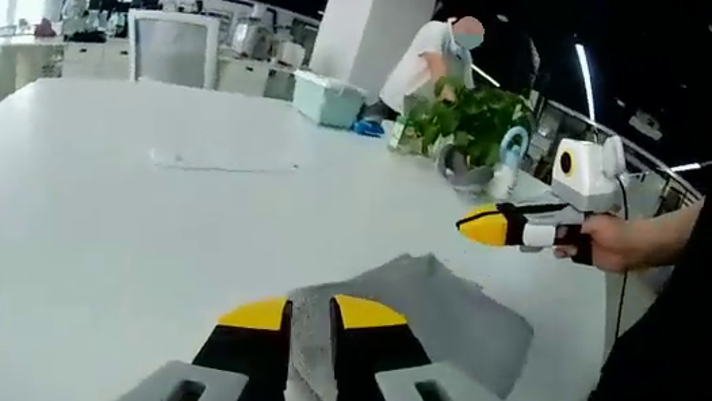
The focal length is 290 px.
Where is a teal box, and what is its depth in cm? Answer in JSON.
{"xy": [330, 98], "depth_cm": 82.2}
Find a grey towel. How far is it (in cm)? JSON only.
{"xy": [437, 308], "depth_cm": 23.9}
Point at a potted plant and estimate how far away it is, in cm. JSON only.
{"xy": [464, 117], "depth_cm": 69.0}
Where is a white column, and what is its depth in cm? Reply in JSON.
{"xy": [370, 22], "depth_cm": 298.7}
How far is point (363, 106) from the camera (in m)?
0.900
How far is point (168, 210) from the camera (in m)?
0.281
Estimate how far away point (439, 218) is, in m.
0.468
